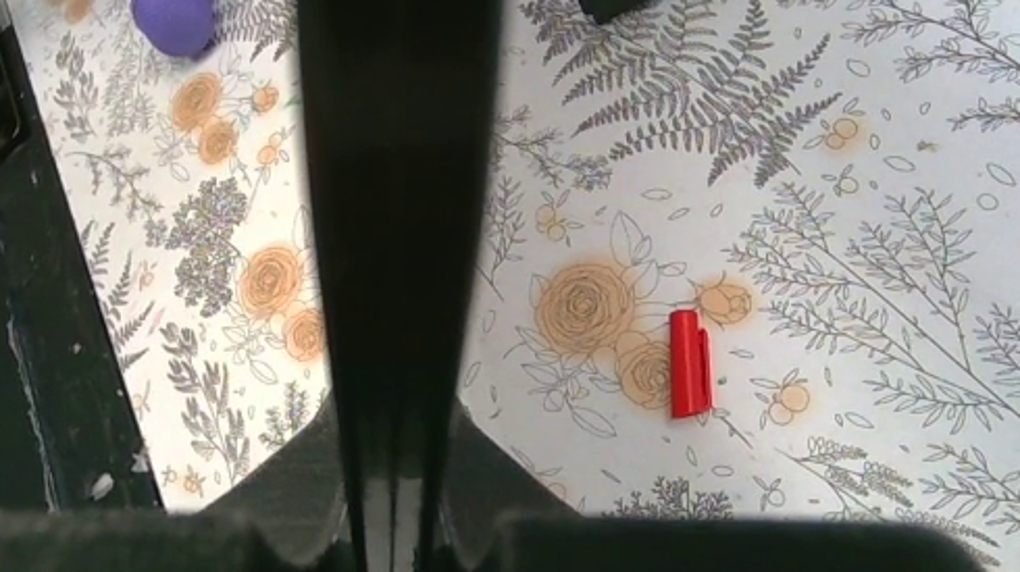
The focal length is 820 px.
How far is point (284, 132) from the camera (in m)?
0.46
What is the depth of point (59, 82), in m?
0.59
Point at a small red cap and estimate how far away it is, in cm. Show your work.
Position in the image: (690, 350)
Endpoints: (687, 310), (693, 414)
Apparent size = √((693 − 687)² + (414 − 310)²) = 104 px
Real size ≈ 4.0 cm
Depth = focal length × real size ÷ apparent size = 820 × 4.0 ÷ 104 = 31.5 cm
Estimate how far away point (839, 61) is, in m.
0.33
